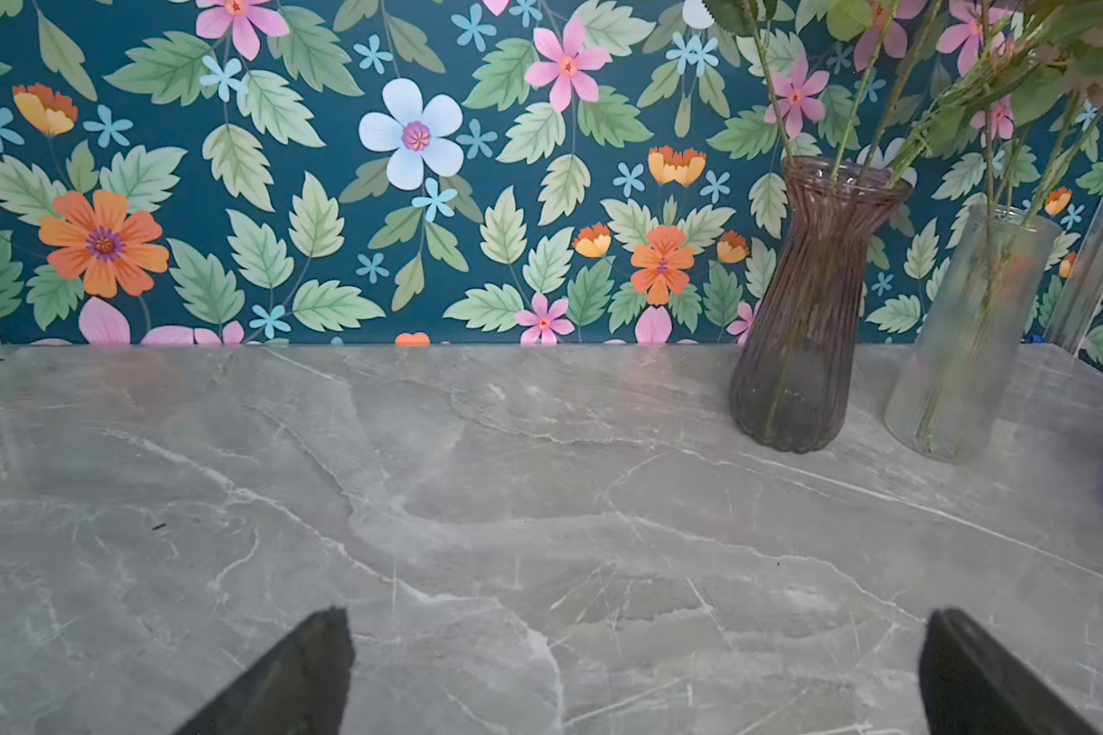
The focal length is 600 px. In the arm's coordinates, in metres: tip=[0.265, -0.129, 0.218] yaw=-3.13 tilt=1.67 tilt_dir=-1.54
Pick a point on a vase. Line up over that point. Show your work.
Vase: pixel (793, 368)
Spot straight below the gripper: below the image
Gap right in the image ≈ 0.146 m
Gap up in the image ≈ 0.361 m
Image right, in the arm's axes = (cos(yaw), sin(yaw)) = (cos(-3.13), sin(-3.13)) = (-1.000, -0.012)
Image up, in the arm's axes = (-sin(yaw), cos(yaw)) = (0.012, -1.000)
Move = gap right · image right + gap up · image up = 0.146 · (-1.000, -0.012) + 0.361 · (0.012, -1.000) = (-0.142, -0.363) m
Target = tip + move = (0.265, -0.129) + (-0.142, -0.363) = (0.123, -0.492) m
Length of the move = √((-0.142)² + (-0.363)²) = 0.390 m
Lined up to begin with (within 0.02 m)? 0.390 ≥ 0.02, so no
